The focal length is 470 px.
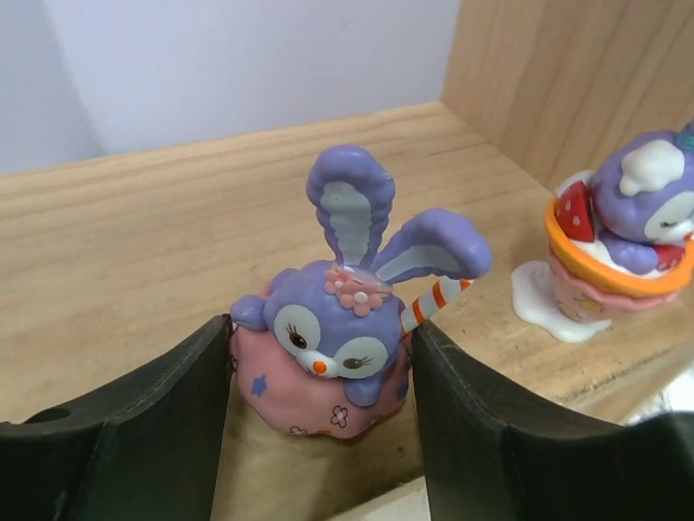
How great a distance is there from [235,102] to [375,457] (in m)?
0.461

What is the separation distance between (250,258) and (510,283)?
0.353 feet

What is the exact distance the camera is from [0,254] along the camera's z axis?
18.3 centimetres

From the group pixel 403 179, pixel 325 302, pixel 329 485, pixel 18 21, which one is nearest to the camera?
pixel 325 302

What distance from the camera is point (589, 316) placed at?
0.526 ft

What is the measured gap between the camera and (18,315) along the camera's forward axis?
0.164m

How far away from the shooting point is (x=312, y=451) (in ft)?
0.448

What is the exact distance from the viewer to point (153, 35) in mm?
476

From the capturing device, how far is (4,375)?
147 millimetres

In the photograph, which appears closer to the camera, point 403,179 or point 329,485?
point 329,485

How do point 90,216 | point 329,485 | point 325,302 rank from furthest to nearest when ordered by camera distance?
point 90,216
point 329,485
point 325,302

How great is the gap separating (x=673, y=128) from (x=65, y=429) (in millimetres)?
211

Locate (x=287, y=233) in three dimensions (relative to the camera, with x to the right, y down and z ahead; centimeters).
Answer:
(-2.6, -1.2, 20.4)

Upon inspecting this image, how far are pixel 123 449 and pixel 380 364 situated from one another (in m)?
0.062

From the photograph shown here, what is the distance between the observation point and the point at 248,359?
0.411 feet

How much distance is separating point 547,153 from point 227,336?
0.186 m

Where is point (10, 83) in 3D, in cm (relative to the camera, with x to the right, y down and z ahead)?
(-33.8, -17.7, 46.2)

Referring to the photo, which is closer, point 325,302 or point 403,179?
point 325,302

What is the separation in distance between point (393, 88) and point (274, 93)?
127 mm

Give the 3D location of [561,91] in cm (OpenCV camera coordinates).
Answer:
(10.0, -7.8, 21.7)

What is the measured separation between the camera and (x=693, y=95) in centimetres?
16.7

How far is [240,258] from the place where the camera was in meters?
0.191

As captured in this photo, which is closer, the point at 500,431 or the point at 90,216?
the point at 500,431
